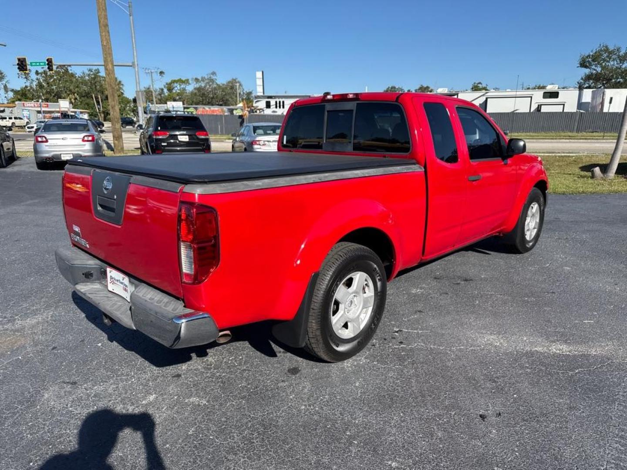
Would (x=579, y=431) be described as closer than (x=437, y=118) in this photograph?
Yes

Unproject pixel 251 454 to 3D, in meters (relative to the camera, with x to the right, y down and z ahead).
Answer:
(-0.33, 1.17, 2.36)

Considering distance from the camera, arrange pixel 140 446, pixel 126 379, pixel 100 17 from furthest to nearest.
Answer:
pixel 100 17 > pixel 126 379 > pixel 140 446

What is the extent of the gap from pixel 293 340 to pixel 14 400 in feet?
5.92

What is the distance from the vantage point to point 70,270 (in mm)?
3238

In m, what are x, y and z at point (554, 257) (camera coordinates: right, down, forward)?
(3.10, 0.29, 5.68)

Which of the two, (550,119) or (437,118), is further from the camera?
(550,119)

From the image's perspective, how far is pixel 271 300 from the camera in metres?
2.66

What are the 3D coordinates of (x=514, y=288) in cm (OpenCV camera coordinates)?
(213, 57, 469)

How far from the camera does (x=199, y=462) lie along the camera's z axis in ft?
7.55

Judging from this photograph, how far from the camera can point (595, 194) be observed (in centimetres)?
1042

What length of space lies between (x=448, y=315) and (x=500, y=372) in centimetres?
96

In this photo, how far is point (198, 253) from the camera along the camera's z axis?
229 cm

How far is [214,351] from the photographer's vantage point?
11.3ft

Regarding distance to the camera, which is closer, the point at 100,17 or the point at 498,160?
the point at 498,160

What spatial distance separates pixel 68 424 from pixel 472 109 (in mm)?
4381

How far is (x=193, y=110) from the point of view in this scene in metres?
61.7

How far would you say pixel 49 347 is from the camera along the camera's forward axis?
3.44 m

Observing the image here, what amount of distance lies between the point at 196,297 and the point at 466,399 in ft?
5.91

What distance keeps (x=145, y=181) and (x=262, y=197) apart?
708 millimetres

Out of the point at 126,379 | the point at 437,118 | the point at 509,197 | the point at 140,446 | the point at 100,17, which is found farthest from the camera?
the point at 100,17

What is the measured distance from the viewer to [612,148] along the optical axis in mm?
23797

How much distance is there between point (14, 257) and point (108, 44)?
1398cm
